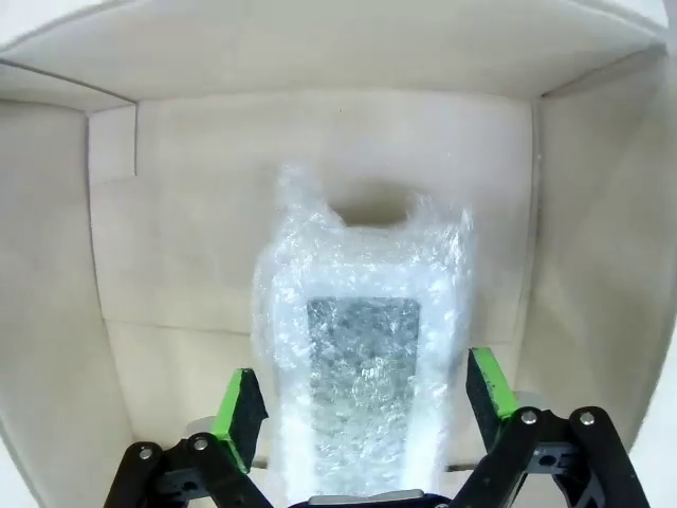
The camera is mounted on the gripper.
Question: Judging from the image, how far is pixel (496, 160) from the box wall @ (316, 159)? Roughly is fine.
Answer: 9 cm.

Question: For this image, determine the depth of the box wall @ (316, 159). Roughly is fine.
Answer: 17 cm.

Question: Between pixel (597, 380) and pixel (89, 443), which is further from where the shot was taken?
Answer: Pixel (89, 443).

